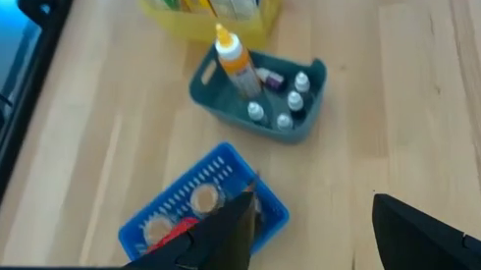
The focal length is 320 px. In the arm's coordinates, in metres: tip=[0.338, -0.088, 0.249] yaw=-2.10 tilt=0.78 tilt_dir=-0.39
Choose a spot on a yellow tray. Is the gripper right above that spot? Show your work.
Yellow tray: pixel (189, 26)
Spot straight below the gripper: (328, 265)
Error right in the picture ≈ -0.175 m
Error up in the picture ≈ 0.321 m
Picture right, in the arm's axes = (cos(yaw), sin(yaw)) = (cos(-2.10), sin(-2.10)) = (-0.505, -0.863)
Picture up, in the arm's axes = (-sin(yaw), cos(yaw)) = (0.863, -0.505)
Move = error right × picture right + error up × picture up = -0.175 × (-0.505, -0.863) + 0.321 × (0.863, -0.505) = (0.365, -0.011) m
New position = tip + move = (0.338, -0.088) + (0.365, -0.011) = (0.703, -0.099) m
Distance to move = √(0.365² + (-0.011)²) = 0.365 m
Lined up (within 0.02 m)? 0.365 ≥ 0.02, so no
